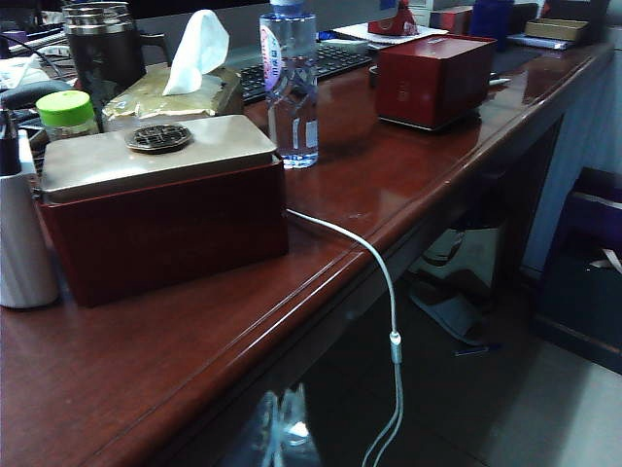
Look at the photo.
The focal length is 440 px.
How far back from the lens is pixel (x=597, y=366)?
~1.217m
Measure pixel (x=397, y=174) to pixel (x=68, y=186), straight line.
~0.329m
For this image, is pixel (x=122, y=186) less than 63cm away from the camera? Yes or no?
yes
